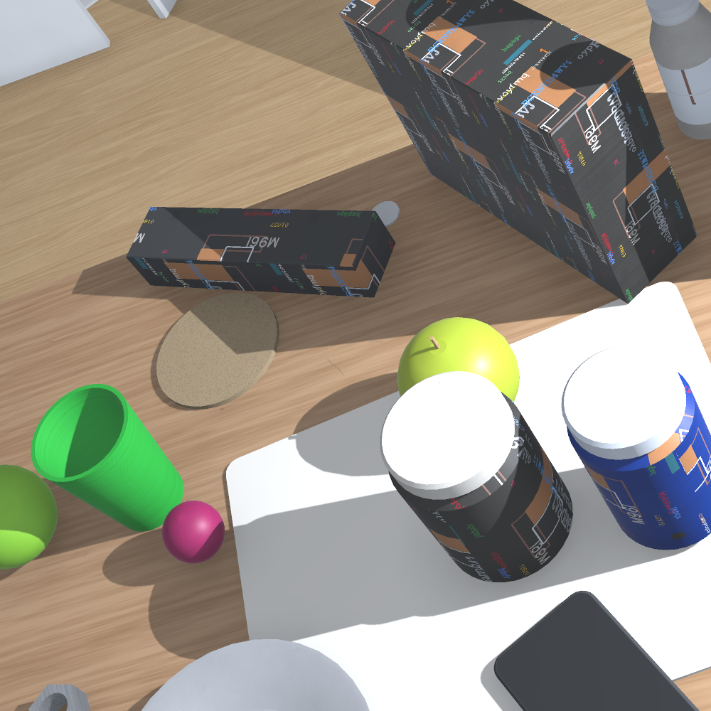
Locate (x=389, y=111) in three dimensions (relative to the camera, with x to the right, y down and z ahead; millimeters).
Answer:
(52, -364, 2146)

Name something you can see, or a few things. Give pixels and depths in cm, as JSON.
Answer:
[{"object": "jar", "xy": [643, 444], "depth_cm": 70.4}, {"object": "coin", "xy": [387, 212], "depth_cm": 102.5}]

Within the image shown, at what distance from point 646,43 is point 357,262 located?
118.0cm

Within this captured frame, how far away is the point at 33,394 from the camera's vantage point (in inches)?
42.28

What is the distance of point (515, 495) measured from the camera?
2.483 ft

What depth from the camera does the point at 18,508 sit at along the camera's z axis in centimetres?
94.1

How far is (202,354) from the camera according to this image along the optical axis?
3.344ft

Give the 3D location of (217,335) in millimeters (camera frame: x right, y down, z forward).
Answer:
(-98, -14, 1023)

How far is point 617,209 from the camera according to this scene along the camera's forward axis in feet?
2.754

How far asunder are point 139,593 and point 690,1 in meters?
0.505

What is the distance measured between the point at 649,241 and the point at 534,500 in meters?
0.197

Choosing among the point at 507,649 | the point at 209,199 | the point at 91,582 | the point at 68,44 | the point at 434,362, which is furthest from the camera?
the point at 68,44

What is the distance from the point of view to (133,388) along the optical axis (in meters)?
1.035

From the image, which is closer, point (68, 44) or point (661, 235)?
point (661, 235)

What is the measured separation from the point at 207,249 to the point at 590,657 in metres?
0.421

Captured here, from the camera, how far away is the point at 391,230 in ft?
3.335

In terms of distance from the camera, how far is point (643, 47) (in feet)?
6.575

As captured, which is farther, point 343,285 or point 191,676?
point 343,285
